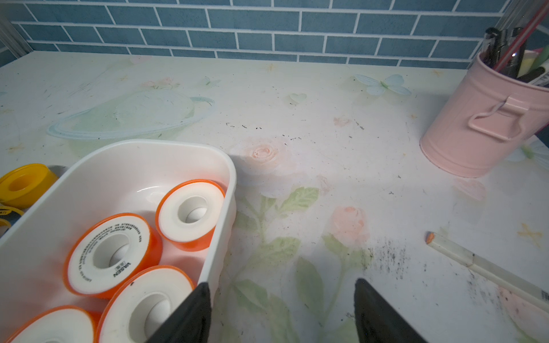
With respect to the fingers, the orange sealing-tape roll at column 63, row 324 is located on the left.
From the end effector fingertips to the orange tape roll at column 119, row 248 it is nineteen centimetres.
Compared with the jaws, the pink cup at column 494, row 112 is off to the right.
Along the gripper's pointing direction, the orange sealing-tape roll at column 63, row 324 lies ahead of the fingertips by two centimetres.
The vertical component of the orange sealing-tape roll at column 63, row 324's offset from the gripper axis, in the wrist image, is seven centimetres down.
